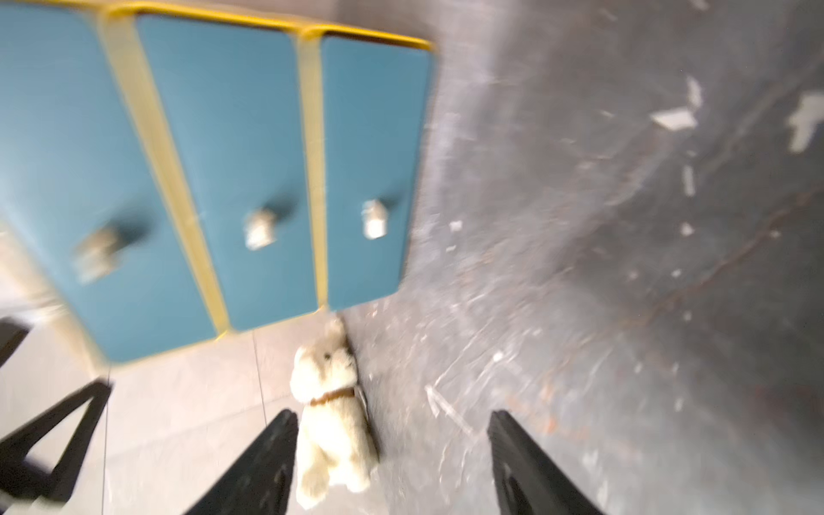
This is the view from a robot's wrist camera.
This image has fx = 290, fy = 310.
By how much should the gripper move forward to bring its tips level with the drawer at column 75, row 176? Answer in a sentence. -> The drawer at column 75, row 176 lies ahead of the gripper tips, along the gripper axis, by 2.7 in.
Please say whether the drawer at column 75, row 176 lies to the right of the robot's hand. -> No
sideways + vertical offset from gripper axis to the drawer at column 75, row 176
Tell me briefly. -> You'd move 5.7 in left and 2.4 in up.
